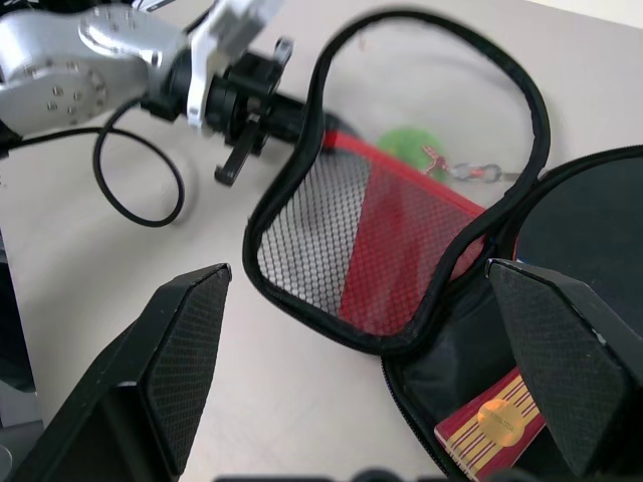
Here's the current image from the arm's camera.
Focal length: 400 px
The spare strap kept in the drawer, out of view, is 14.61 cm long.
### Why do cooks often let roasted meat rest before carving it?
Resting helps the meat hold on to its juices when it is cut.

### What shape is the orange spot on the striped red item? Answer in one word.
Round

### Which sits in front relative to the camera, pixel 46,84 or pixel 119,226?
pixel 46,84

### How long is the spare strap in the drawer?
The spare strap is 14.61 cm long.

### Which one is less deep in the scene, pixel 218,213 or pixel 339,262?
pixel 339,262

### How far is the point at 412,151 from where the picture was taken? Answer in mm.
316

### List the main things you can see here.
Open black case, mesh pocket, striped red item, robot arm, gripper fingers, cable

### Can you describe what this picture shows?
An open black zippered case with a mesh pocket in its flap lies on a pale surface, with gripper fingers in the foreground and a robot arm at the upper left.

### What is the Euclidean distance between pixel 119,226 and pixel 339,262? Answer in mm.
198

